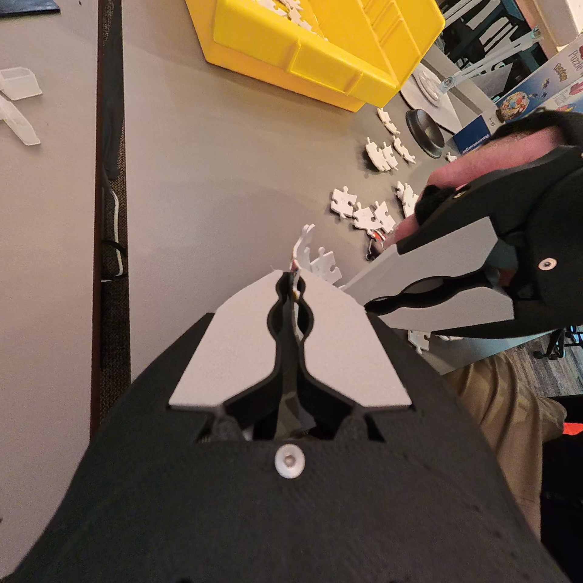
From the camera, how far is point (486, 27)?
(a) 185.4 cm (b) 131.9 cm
(a)
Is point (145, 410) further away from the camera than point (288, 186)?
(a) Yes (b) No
(b)
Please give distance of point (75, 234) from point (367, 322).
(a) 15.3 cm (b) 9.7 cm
(a)
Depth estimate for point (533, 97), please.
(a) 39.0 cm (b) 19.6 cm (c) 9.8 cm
(a)
